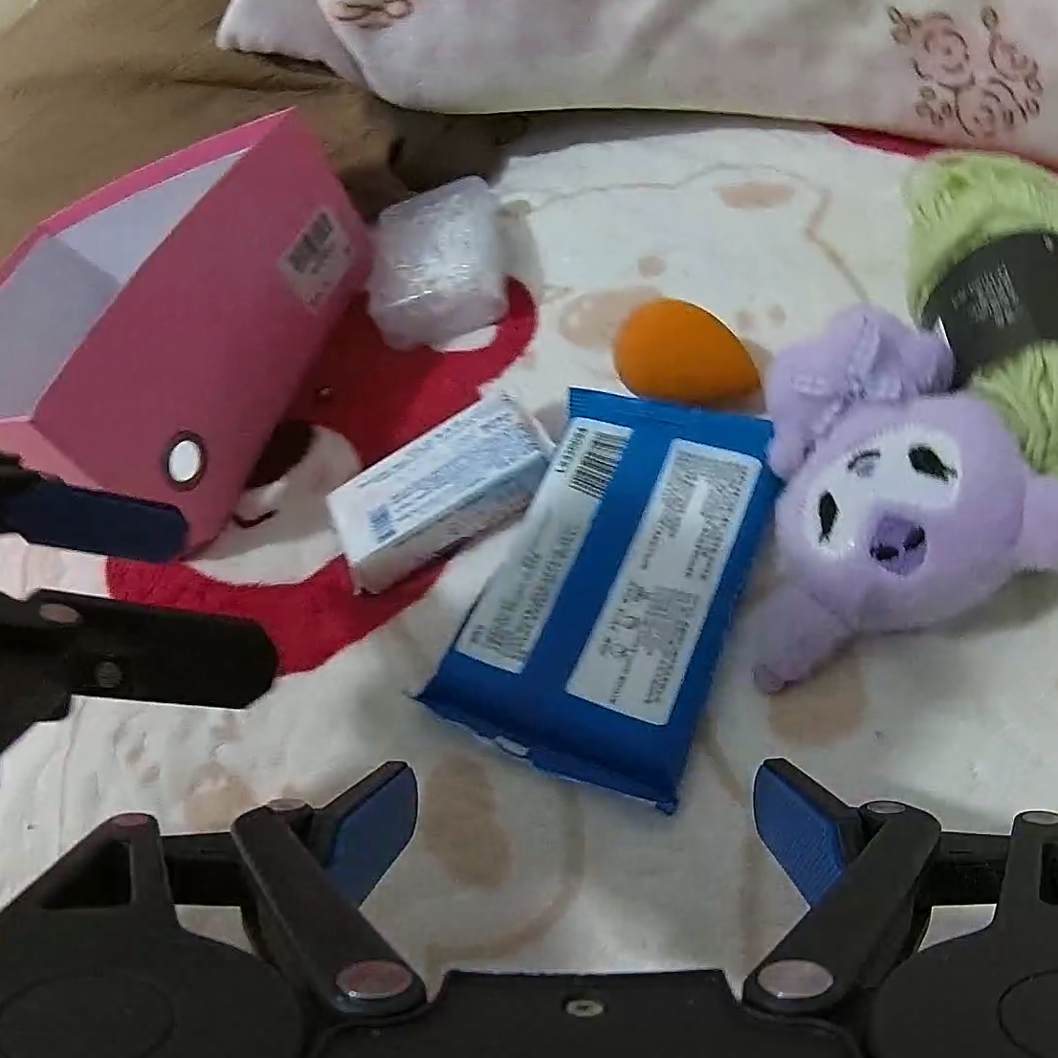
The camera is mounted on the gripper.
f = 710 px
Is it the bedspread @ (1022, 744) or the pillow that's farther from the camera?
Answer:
Of the pair the bedspread and the pillow, the one farther out is the pillow.
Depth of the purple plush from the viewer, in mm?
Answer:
The z-distance from the camera to the purple plush is 165 mm.
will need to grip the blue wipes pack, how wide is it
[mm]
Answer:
The breadth of the blue wipes pack is about 71 mm.
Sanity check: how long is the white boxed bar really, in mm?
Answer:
The longest visible dimension of the white boxed bar is 83 mm.
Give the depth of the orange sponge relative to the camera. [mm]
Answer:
The range from the camera to the orange sponge is 223 mm.
